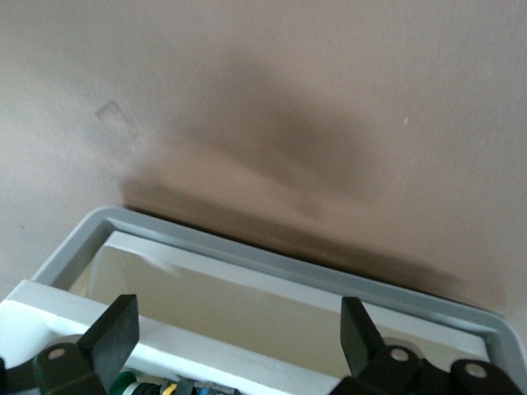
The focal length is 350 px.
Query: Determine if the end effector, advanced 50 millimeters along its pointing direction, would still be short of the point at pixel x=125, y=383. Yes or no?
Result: no
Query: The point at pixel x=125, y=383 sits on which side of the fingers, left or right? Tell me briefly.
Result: Left, no doubt.
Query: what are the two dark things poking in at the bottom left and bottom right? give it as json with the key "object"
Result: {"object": "gripper fingers"}
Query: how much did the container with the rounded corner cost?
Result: can't tell from the photo
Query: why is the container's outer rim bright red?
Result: it's not red, the rim is grey
